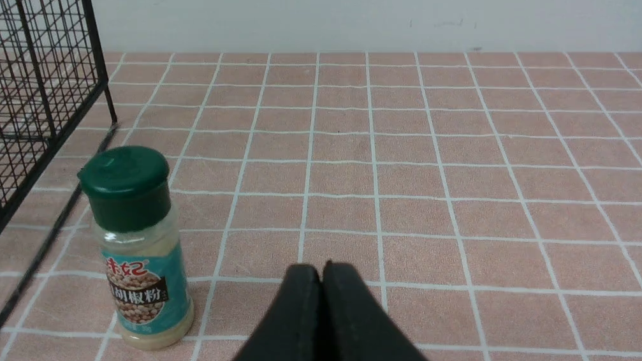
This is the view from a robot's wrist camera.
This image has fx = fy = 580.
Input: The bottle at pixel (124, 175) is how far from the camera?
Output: Its depth is about 25.1 centimeters.
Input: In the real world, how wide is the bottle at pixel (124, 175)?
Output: Probably around 3.5 centimeters.
